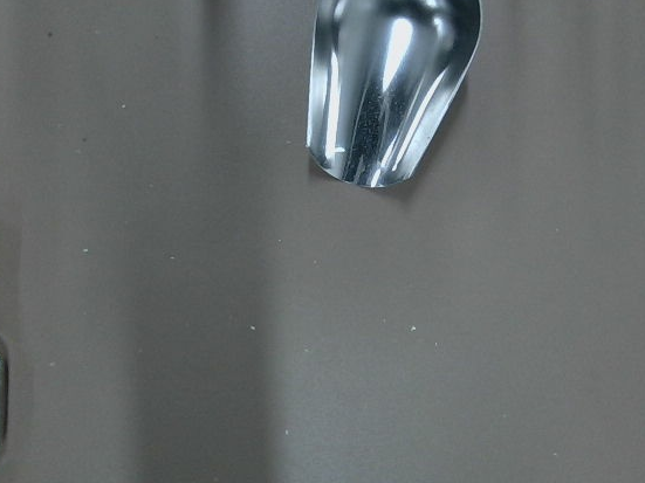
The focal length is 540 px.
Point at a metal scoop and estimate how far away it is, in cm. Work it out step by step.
Pixel: (399, 9)
Edge pixels: (314, 45), (469, 61)
Size in pixels = √((469 − 314)² + (61 − 45)²) = 156 px
Real size ≈ 9.3 cm
Depth = focal length × real size ÷ size in pixels = 540 × 9.3 ÷ 156 = 32.2 cm
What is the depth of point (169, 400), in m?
0.344
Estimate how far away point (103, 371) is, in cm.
34.4
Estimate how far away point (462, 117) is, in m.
0.354
